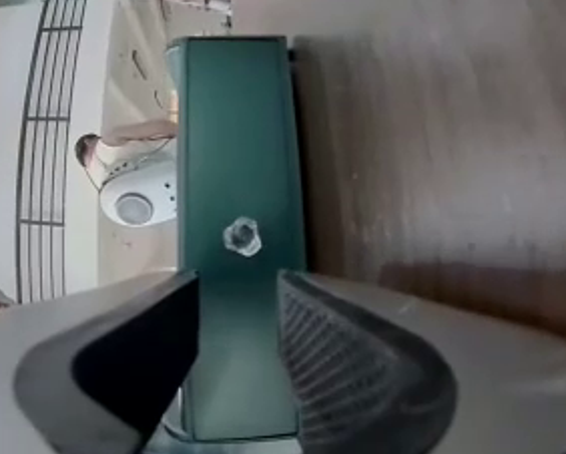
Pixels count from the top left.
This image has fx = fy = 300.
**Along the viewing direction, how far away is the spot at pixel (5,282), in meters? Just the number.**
3.57

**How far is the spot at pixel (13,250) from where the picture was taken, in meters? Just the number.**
3.52

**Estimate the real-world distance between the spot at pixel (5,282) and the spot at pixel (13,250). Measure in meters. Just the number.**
0.56

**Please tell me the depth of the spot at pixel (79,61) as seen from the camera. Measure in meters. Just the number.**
3.27

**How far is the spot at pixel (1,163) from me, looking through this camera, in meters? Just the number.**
3.26

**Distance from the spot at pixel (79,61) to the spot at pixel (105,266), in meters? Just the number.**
3.11

